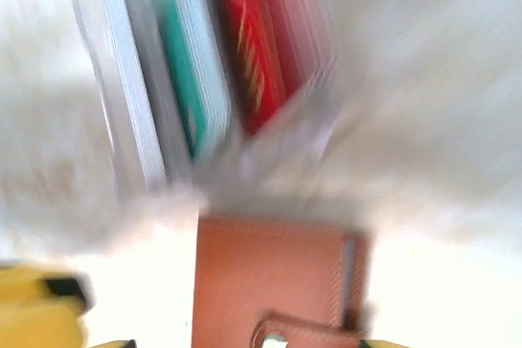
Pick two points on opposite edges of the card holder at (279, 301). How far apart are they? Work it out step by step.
True span ≈ 7.7 cm
Opposite edges: (193, 326), (358, 338)
Span in pixels = √((358 − 193)² + (338 − 326)²) = 165 px
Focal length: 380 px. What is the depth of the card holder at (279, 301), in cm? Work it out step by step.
Depth = focal length × true span / span in pixels = 380 × 7.7 / 165 = 17.7 cm
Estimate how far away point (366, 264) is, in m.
0.163
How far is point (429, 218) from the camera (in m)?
0.152
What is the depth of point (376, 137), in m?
0.159
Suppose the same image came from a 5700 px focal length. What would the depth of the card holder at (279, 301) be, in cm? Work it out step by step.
Depth = focal length × true span / span in pixels = 5700 × 7.7 / 165 = 266.0 cm
